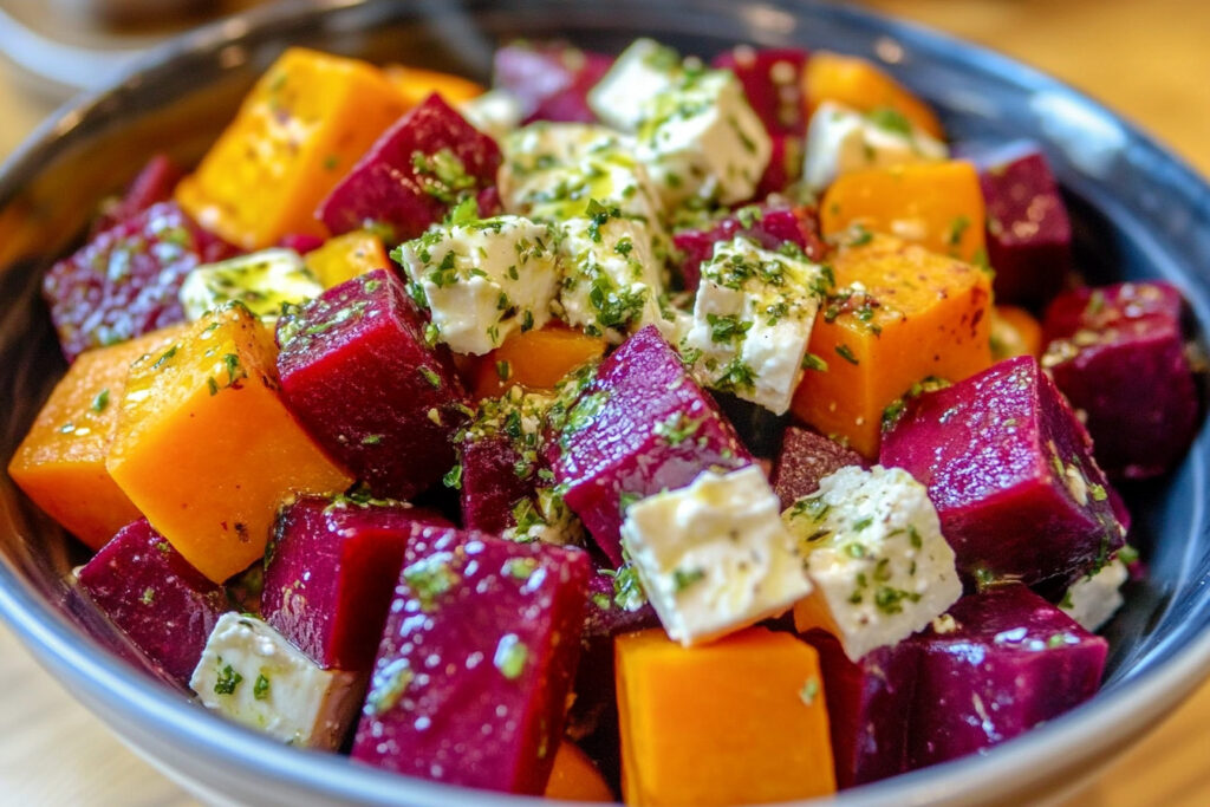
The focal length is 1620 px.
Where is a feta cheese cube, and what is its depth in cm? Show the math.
Position in the image: (872, 558)
Edge pixels: (856, 468), (890, 643)
Size in the image = √((890 − 856)² + (643 − 468)²) = 178 px
Actual size ≈ 2.1 cm
Distance from the camera = focal length × actual size ÷ size in the image = 1620 × 2.1 ÷ 178 = 19.1 cm
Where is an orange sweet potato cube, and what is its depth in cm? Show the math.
Position in the image: (214, 443)
Edge pixels: (202, 319), (229, 576)
Size in the image = √((229 − 202)² + (576 − 319)²) = 258 px
Actual size ≈ 3.3 cm
Distance from the camera = focal length × actual size ÷ size in the image = 1620 × 3.3 ÷ 258 = 20.7 cm
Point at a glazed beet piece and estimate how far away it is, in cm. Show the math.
Position in the image: (475, 662)
Edge pixels: (437, 778), (516, 544)
Size in the image = √((516 − 437)² + (778 − 544)²) = 247 px
Actual size ≈ 2.8 cm
Distance from the camera = focal length × actual size ÷ size in the image = 1620 × 2.8 ÷ 247 = 18.4 cm
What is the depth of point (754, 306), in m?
0.21
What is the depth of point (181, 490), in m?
0.20
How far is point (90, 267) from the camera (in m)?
0.25
